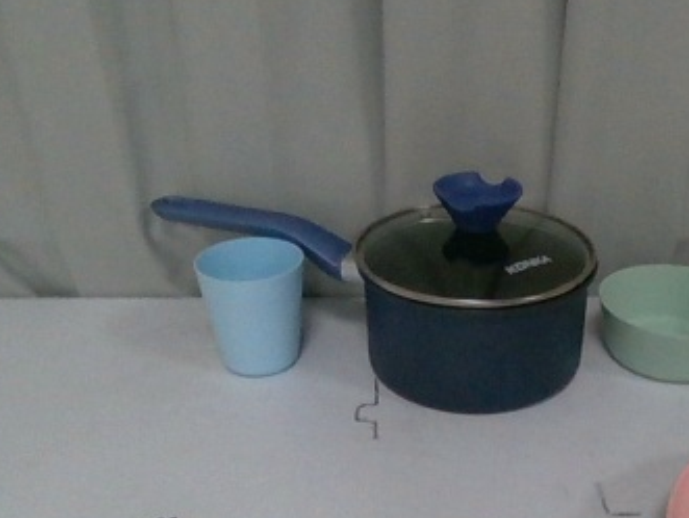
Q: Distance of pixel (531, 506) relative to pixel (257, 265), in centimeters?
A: 27.4 cm
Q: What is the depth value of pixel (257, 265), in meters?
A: 0.628 m
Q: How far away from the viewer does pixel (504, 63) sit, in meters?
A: 0.594 m
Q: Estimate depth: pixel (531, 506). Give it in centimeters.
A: 46.8 cm
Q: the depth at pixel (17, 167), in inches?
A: 26.5 in
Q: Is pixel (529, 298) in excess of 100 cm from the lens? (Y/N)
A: N
